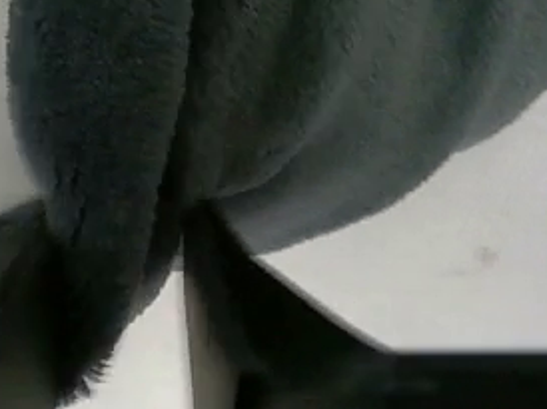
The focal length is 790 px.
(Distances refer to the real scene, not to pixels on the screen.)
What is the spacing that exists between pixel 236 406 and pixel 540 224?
0.882ft

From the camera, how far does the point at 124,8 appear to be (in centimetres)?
11.3

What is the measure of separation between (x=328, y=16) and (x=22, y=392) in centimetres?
8.9

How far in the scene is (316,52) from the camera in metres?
0.15

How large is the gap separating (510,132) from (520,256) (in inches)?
2.05

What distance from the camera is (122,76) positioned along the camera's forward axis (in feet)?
0.38

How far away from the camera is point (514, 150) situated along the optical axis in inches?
11.29

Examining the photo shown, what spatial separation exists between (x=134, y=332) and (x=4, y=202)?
8.3 cm

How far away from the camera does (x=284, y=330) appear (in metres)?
0.09

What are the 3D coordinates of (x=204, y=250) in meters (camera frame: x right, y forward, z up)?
(-0.010, 0.113, -0.006)

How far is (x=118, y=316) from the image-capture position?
5.10 inches

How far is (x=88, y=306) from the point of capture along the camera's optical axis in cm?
12.6

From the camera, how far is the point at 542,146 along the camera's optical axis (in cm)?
28.6

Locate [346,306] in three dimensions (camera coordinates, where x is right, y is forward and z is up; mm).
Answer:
(28, 331, -40)

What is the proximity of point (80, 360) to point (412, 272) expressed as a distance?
20.4cm

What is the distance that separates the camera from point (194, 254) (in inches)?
4.61

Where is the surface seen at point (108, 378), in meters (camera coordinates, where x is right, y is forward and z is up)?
(-0.077, 0.367, -0.080)
